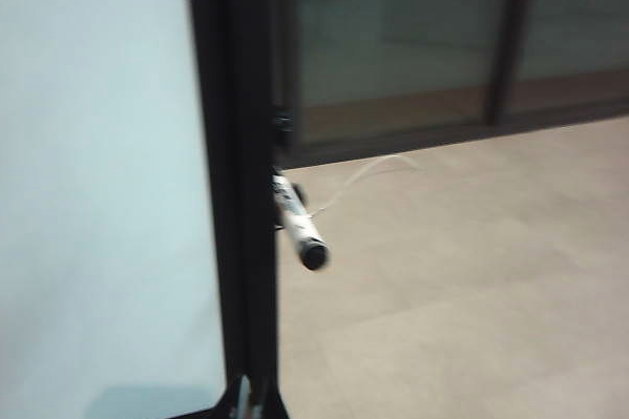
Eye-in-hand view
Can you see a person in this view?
No
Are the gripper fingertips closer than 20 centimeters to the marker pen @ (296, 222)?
yes
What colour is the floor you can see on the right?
Beige
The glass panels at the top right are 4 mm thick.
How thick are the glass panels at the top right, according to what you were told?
4 mm
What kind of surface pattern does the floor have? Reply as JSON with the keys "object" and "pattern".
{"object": "floor", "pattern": "faint mottling"}
